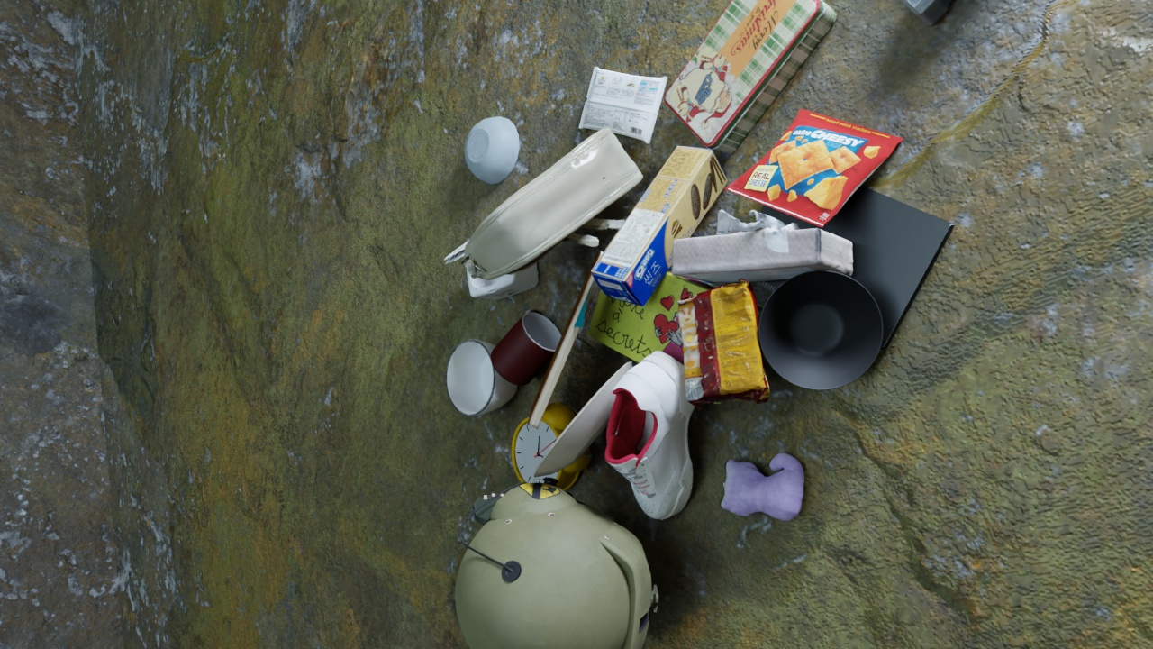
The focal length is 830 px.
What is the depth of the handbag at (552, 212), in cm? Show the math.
Opposite edges: (473, 266), (625, 150)
True size: about 25.2 cm
Size in pixels = sqrt((625 - 473)^2 + (266 - 150)^2) = 191 px
Distance from the camera = focal length * true size / size in pixels = 830 * 25.2 / 191 = 109.5 cm
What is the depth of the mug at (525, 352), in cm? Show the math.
Opposite edges: (551, 321), (501, 377)
True size: about 11.0 cm
Size in pixels = sqrt((551 - 501)^2 + (377 - 321)^2) = 75 px
Distance from the camera = focal length * true size / size in pixels = 830 * 11.0 / 75 = 121.7 cm
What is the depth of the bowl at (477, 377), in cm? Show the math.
Opposite edges: (457, 346), (494, 410)
True size: about 11.3 cm
Size in pixels = sqrt((494 - 457)^2 + (410 - 346)^2) = 74 px
Distance from the camera = focal length * true size / size in pixels = 830 * 11.3 / 74 = 126.7 cm
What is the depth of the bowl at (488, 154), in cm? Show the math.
Opposite edges: (493, 116), (493, 184)
True size: about 10.7 cm
Size in pixels = 184 - 116 = 68 px
Distance from the camera = focal length * true size / size in pixels = 830 * 10.7 / 68 = 130.6 cm
